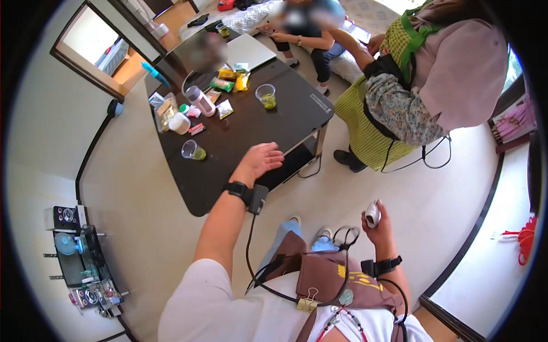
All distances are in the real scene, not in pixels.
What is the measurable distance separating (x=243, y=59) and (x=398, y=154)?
83.9 cm

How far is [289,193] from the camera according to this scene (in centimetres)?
119.7

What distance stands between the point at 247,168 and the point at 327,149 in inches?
37.38

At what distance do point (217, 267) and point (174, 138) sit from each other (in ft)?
2.478

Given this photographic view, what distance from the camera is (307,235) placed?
1.107 meters

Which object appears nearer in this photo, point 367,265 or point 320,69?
point 367,265

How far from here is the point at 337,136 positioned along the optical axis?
4.081 feet

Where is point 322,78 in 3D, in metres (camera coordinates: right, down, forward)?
(0.320, -0.634, 1.026)

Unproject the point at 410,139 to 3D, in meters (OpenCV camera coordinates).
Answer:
(0.263, -0.064, 0.258)

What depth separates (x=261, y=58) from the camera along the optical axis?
75.8 cm

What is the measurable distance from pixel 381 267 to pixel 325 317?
264 millimetres

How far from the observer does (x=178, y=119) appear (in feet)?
2.410

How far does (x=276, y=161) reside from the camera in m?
0.526

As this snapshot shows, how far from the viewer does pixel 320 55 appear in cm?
87.7

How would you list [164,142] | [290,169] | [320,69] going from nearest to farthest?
[164,142]
[320,69]
[290,169]

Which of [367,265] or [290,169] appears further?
[290,169]

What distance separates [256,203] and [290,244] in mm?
319

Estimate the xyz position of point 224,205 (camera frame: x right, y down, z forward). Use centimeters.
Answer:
(-11.0, 7.3, 36.7)

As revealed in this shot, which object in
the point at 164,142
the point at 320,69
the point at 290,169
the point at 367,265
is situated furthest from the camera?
the point at 290,169

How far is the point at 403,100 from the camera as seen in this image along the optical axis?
0.248m

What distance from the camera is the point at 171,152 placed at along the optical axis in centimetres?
77.3

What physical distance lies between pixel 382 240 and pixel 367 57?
44.0cm

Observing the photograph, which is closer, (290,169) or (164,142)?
(164,142)
